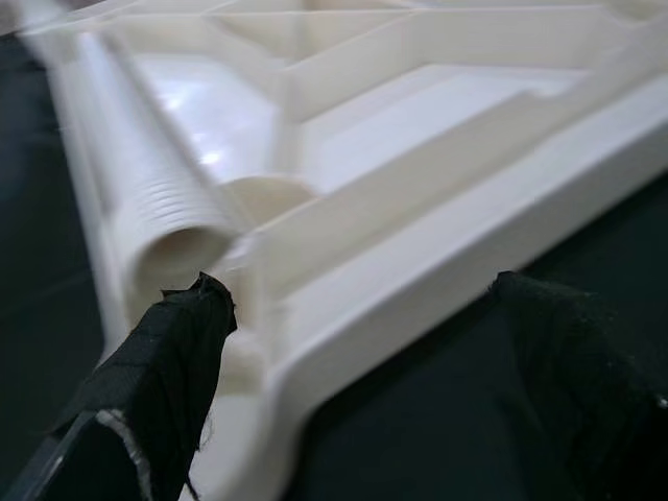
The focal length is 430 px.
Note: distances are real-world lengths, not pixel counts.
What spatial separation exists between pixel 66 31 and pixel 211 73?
7.25 inches

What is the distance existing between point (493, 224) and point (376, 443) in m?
0.08

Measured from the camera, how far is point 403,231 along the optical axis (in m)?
0.15

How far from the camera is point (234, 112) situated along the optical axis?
0.916 feet

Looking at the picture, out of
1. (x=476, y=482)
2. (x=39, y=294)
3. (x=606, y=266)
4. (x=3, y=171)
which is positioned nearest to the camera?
(x=476, y=482)

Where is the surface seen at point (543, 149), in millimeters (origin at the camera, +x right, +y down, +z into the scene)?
(80, -40, 167)

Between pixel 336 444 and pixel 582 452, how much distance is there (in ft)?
0.25

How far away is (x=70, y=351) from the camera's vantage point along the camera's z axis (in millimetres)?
182

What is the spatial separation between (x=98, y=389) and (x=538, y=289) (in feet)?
0.26

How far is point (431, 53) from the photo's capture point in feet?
0.89

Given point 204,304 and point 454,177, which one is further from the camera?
point 454,177

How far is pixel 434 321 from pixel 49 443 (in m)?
0.12

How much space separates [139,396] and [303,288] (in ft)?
0.26

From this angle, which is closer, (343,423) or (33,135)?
(343,423)

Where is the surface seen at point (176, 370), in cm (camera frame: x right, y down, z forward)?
(-2.7, 2.0, 7.2)

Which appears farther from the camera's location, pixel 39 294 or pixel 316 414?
pixel 39 294

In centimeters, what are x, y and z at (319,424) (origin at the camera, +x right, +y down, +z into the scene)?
(-0.6, 5.5, 13.6)

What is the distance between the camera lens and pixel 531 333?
0.283 ft

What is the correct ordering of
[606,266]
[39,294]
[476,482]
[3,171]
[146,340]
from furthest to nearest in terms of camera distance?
[3,171] > [39,294] > [606,266] > [476,482] > [146,340]

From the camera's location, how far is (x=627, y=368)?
0.201 ft

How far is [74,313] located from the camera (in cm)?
19.7

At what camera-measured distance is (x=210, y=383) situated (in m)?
0.09

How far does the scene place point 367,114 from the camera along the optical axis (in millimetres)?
252
